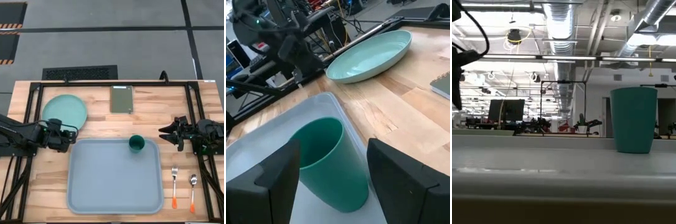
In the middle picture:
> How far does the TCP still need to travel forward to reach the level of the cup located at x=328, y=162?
75 mm
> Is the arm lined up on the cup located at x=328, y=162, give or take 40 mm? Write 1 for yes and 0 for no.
0
